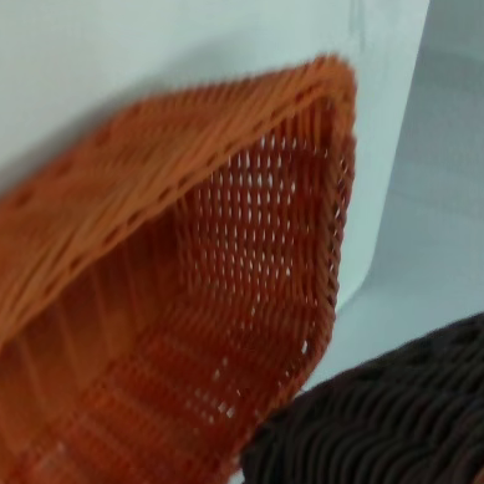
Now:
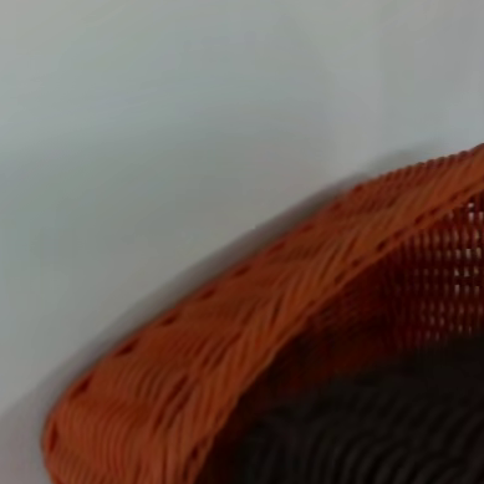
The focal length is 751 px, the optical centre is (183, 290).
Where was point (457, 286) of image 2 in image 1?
[249, 213]
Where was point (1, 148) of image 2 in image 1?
out of view
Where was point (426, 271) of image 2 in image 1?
[218, 195]
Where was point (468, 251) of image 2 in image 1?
[260, 179]
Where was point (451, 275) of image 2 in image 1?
[243, 201]
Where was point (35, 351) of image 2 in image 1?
out of view
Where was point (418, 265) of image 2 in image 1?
[210, 189]
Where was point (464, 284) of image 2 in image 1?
[256, 211]
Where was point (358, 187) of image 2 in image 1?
[137, 107]
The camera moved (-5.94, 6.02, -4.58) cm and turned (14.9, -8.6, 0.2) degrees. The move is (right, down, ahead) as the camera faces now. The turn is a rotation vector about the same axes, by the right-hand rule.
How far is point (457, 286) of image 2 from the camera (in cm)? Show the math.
In image 1: (249, 213)
Lens distortion: small
With the camera's turn undone = (249, 213) rotated by (-14.9, 8.6, -0.2) degrees = (367, 410)
Shift in y = 410 − 286 = 124 px
Pixels from centre = 410 − 290 = 120 px
Depth = (focal length × move down − pixels from centre × move ahead) / shift = (751 × 6.02 − 120 × (-4.58)) / 124 = (4521.02 − (-549.6)) / 124 = 5070.62 / 124 = 40.9 cm
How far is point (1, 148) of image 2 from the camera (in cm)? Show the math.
In image 1: out of view, so can't triangulate
Depth by eye ≈ 24.6 cm
